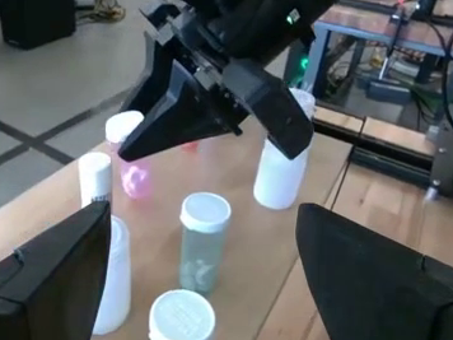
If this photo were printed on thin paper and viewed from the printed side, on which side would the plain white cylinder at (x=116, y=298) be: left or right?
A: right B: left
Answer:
B
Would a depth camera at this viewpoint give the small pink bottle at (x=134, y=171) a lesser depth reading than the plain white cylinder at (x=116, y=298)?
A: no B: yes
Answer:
A
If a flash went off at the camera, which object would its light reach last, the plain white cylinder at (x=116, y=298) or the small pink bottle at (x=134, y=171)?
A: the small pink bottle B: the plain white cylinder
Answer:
A
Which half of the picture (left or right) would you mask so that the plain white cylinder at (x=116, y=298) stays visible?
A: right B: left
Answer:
A
